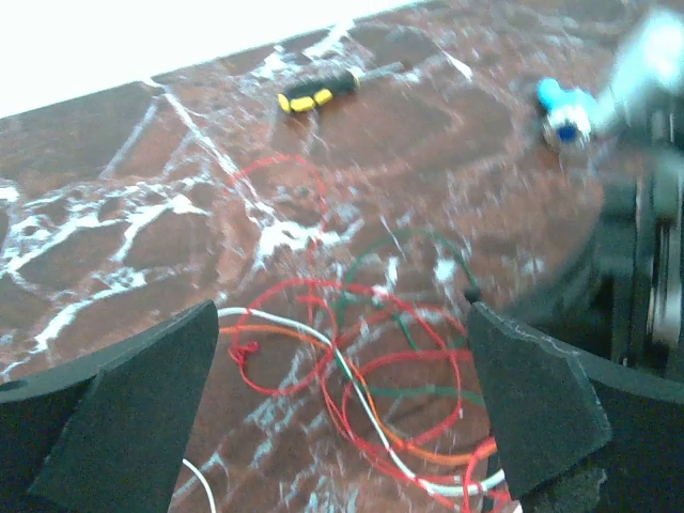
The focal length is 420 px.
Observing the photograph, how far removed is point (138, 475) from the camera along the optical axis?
97 mm

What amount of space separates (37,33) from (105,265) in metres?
0.291

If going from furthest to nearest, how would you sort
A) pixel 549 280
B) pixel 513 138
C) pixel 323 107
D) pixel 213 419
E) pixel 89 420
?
pixel 323 107, pixel 513 138, pixel 213 419, pixel 549 280, pixel 89 420

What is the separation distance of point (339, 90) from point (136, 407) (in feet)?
1.278

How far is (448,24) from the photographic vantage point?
50.2 centimetres

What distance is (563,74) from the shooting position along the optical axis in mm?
433

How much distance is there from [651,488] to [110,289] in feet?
1.101

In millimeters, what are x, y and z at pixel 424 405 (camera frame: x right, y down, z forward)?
(49, 90, 253)

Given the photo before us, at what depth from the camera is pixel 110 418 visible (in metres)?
0.086

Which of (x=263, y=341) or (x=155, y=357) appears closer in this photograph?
(x=155, y=357)

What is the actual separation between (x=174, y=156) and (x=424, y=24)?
0.339 m

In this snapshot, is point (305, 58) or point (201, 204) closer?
point (201, 204)

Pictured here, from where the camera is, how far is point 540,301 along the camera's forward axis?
196mm

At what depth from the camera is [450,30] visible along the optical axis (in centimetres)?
49.3

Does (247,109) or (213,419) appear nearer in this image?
(213,419)

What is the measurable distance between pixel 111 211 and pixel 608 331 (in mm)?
370

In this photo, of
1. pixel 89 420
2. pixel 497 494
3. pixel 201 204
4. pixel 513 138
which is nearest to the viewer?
pixel 89 420

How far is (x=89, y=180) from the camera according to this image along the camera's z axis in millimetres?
383

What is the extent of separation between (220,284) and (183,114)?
21.9 centimetres

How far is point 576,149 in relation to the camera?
0.370 metres

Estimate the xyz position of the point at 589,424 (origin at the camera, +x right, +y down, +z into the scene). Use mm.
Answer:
(46, 31, 77)

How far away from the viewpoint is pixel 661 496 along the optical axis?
64mm

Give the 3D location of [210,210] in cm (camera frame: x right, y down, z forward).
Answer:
(-11.3, -4.1, 35.3)
